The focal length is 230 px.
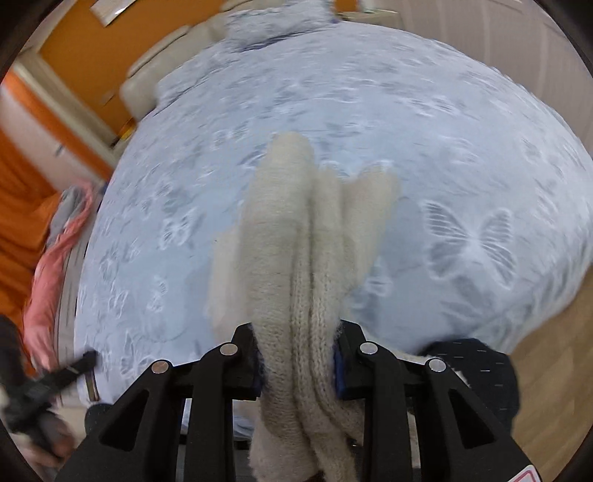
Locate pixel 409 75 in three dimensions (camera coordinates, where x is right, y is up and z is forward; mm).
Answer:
(292, 457, 423)

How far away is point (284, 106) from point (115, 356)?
76.8 cm

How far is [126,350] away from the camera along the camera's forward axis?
370 millimetres

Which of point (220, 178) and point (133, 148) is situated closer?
point (220, 178)

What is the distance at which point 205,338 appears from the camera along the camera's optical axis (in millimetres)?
313

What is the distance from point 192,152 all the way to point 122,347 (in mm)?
566

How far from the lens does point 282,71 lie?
0.687 m

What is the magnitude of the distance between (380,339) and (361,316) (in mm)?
36

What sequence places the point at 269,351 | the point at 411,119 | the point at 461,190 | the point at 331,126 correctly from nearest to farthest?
the point at 269,351 < the point at 461,190 < the point at 411,119 < the point at 331,126

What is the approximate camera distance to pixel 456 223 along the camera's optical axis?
0.249 m

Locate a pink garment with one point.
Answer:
(56,260)

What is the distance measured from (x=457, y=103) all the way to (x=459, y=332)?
45.9 centimetres

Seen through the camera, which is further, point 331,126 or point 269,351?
point 331,126

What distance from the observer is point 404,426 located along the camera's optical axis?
0.042 m

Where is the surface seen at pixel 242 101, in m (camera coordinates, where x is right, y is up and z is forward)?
(-0.187, 0.496, 0.646)

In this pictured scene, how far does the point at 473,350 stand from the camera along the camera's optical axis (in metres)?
0.169

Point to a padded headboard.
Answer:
[156,63]

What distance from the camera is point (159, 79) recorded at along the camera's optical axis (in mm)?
1251

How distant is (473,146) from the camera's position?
0.281 m
